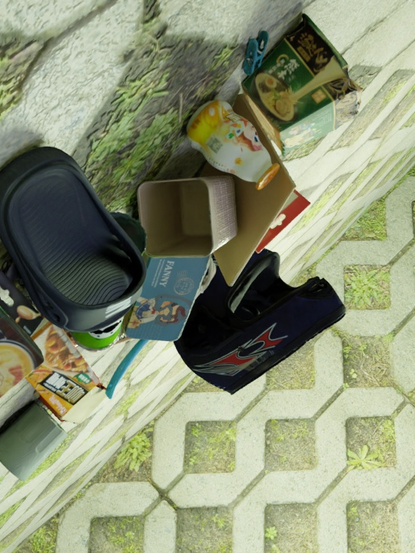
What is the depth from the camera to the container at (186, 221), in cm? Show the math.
Opposite edges: (139, 216), (236, 216)
True span across the view ≈ 11.8 cm
Span in pixels = 236 − 139 = 97 px
Focal length ≈ 710 px
Depth = focal length × true span / span in pixels = 710 × 11.8 / 97 = 86.4 cm
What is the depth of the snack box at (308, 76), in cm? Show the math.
Opposite edges: (281, 38), (336, 129)
True span across the view ≈ 12.7 cm
Span in pixels = √((336 − 281)² + (129 − 38)²) = 106 px
Depth = focal length × true span / span in pixels = 710 × 12.7 / 106 = 85.1 cm
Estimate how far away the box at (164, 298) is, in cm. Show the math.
Opposite edges: (184, 256), (155, 340)
True span across the view ≈ 12.4 cm
Span in pixels = √((184 − 155)² + (340 − 256)²) = 89 px
Depth = focal length × true span / span in pixels = 710 × 12.4 / 89 = 98.9 cm
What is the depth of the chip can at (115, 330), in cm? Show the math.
Opposite edges: (134, 218), (89, 350)
True span across the view ≈ 17.3 cm
Span in pixels = √((134 − 89)² + (350 − 218)²) = 139 px
Depth = focal length × true span / span in pixels = 710 × 17.3 / 139 = 88.4 cm
